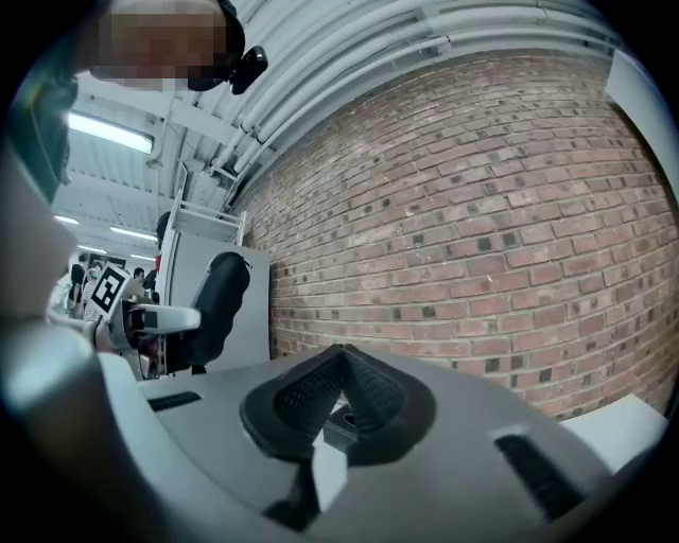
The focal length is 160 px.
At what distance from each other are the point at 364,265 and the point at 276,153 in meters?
1.572

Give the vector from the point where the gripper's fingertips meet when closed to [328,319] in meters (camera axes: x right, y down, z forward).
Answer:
(-0.051, 0.172, 0.569)

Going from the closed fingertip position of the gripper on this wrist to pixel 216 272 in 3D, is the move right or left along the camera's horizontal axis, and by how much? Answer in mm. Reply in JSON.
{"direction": "left", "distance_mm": 155}

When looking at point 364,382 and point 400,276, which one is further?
point 400,276

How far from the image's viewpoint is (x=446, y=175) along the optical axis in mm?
459

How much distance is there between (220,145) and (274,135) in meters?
1.017

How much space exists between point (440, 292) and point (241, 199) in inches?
88.32

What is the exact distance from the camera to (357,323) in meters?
0.592

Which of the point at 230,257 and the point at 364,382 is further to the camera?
the point at 230,257

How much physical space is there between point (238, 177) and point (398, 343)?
6.593ft

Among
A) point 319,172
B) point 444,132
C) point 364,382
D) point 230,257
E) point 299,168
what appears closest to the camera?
point 364,382

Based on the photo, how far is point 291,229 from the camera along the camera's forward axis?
3.076ft

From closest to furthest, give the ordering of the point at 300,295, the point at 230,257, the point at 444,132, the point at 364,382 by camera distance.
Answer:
1. the point at 364,382
2. the point at 230,257
3. the point at 444,132
4. the point at 300,295

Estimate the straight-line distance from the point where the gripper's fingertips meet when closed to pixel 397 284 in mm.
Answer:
460

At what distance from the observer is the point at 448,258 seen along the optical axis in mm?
439

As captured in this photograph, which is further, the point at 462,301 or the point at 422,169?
the point at 422,169

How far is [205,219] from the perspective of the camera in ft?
3.426

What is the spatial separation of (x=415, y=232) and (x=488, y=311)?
33.4 cm

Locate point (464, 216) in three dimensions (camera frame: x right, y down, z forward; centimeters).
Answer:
(38.3, -16.0, 41.9)

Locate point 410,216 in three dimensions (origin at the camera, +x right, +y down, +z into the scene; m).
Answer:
(0.241, -0.181, 0.527)

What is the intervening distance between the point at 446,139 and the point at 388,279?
59.9 cm

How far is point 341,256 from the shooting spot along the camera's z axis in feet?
2.234

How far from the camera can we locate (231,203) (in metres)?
1.954

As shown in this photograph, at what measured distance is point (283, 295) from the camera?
88.9cm

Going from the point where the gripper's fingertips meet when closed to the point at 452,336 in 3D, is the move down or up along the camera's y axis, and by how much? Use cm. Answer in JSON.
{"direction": "down", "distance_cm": 15.1}

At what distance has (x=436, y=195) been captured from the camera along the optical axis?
0.476 metres

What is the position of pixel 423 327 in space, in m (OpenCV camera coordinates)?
(0.256, 0.185, 0.453)
